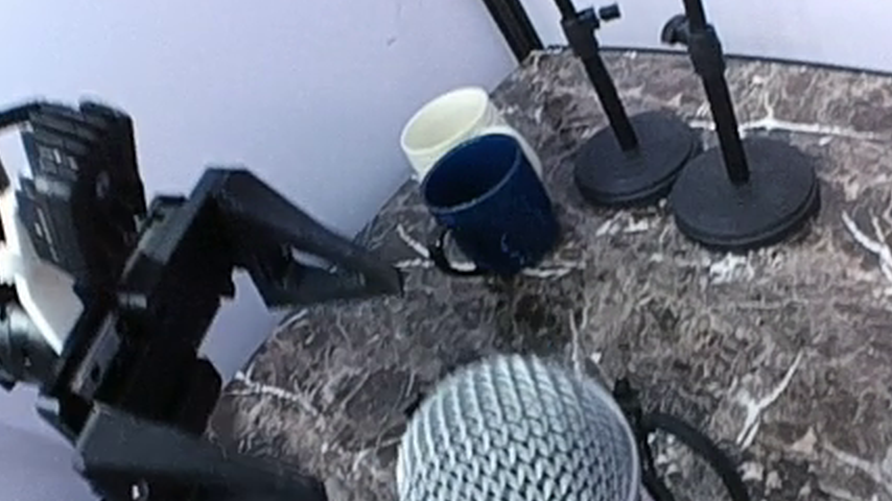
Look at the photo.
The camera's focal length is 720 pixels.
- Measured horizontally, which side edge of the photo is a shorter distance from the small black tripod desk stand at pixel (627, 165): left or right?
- Right.
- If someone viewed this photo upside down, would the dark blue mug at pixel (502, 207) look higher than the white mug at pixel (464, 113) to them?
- Yes.
